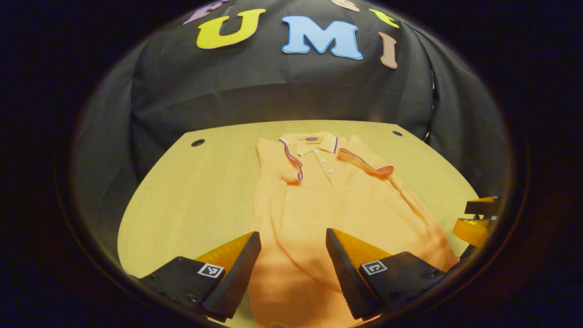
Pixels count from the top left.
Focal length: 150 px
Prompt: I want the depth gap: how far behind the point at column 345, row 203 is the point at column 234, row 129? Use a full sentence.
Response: How much farther the point at column 234, row 129 is than the point at column 345, row 203 from the camera: 31.3 centimeters.

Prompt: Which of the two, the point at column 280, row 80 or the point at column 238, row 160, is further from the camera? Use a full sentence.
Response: Of the point at column 280, row 80 and the point at column 238, row 160, the more remote from the camera is the point at column 280, row 80.

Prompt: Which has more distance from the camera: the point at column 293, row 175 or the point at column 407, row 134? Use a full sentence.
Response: Depth comparison of the point at column 407, row 134 and the point at column 293, row 175: the farther is the point at column 407, row 134.

